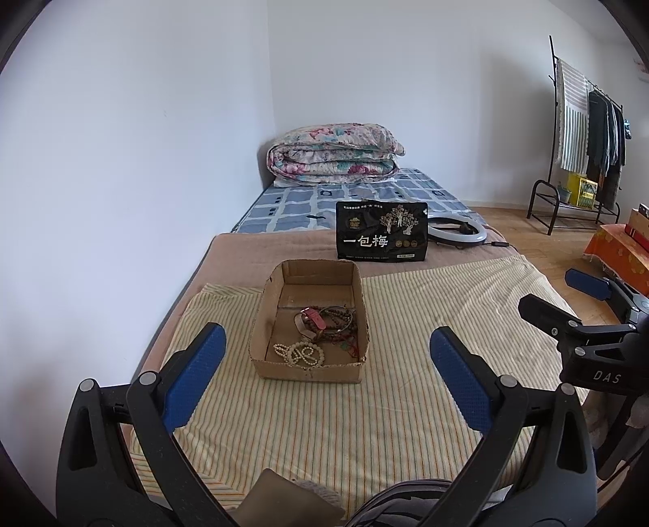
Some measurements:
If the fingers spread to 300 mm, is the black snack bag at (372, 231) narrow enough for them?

yes

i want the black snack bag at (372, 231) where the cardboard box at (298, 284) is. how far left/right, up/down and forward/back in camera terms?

178 mm to the left, 124 mm down, 62 mm back

